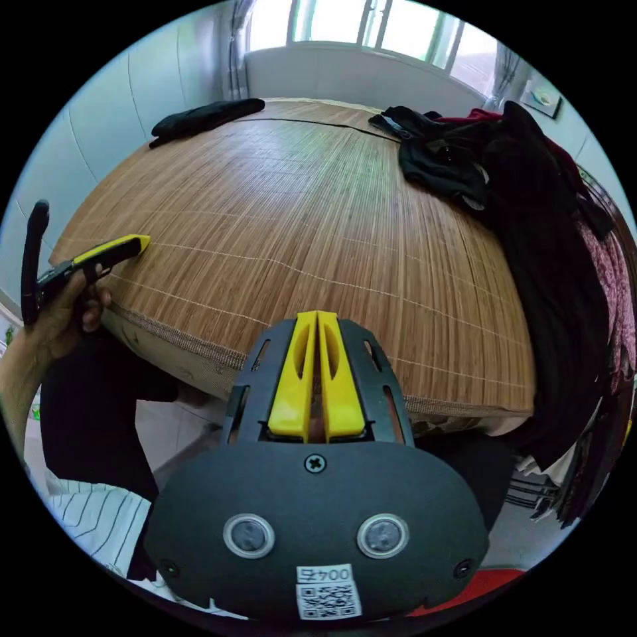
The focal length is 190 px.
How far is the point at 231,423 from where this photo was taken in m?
0.061

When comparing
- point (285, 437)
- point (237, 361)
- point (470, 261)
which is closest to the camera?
point (285, 437)

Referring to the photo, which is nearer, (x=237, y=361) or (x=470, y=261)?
(x=237, y=361)

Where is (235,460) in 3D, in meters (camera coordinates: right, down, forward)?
(-0.026, 0.042, 0.044)

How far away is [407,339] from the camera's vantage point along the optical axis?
0.673 ft

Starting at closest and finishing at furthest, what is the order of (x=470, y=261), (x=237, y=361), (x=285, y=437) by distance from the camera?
(x=285, y=437)
(x=237, y=361)
(x=470, y=261)

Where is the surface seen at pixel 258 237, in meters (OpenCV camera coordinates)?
(-0.084, -0.119, 0.233)

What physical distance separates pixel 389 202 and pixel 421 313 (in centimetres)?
23.0

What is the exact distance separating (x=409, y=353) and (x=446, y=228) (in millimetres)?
292

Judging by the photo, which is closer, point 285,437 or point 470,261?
point 285,437

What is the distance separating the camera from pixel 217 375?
7.74 inches

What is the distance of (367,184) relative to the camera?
311 mm

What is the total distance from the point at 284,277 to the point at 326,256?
0.063 meters

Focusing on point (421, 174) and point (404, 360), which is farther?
point (421, 174)

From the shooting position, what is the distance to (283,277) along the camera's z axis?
0.216 meters

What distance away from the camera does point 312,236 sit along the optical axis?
0.242 metres

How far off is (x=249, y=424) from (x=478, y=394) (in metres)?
0.281

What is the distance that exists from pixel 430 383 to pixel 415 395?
26mm

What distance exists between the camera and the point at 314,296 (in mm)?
213

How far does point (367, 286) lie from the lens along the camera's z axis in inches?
8.81

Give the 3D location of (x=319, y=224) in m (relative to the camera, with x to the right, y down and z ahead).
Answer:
(0.000, -0.146, 0.252)

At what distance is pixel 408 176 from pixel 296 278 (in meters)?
0.414

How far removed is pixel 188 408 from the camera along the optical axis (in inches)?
28.09
